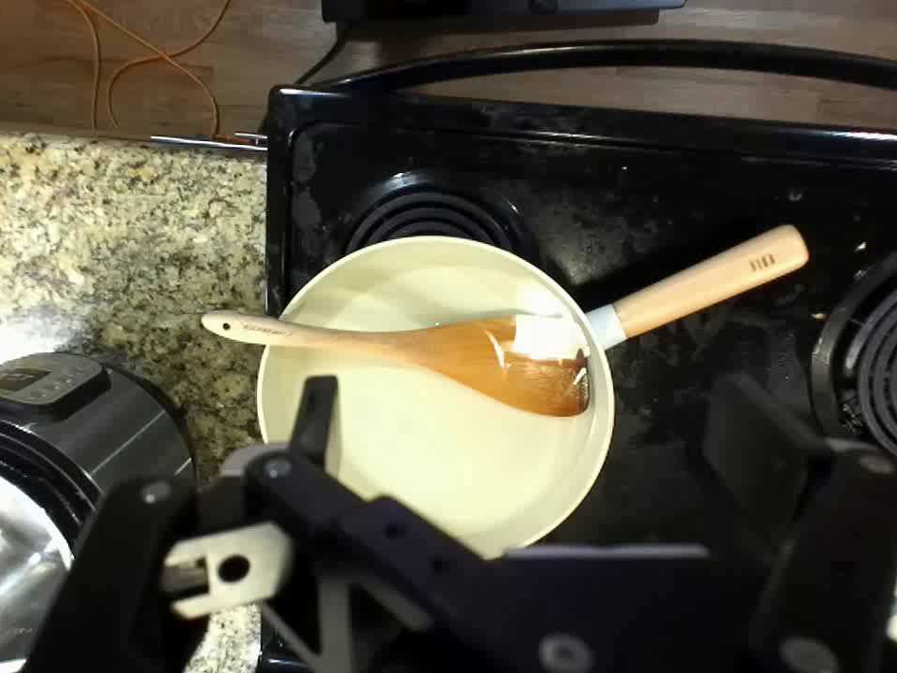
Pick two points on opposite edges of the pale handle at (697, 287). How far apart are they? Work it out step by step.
True size ≈ 13.7 cm
Edge pixels: (620, 323), (802, 241)
Apparent size = sqrt((802 - 620)^2 + (323 - 241)^2) = 200 px
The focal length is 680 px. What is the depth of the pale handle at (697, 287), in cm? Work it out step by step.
Distance from the camera = focal length * true size / apparent size = 680 * 13.7 / 200 = 46.6 cm
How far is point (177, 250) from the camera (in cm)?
66.9
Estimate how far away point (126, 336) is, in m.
0.703
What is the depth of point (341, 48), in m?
1.404
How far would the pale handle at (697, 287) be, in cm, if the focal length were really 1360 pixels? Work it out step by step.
Distance from the camera = focal length * true size / apparent size = 1360 * 13.7 / 200 = 93.2 cm
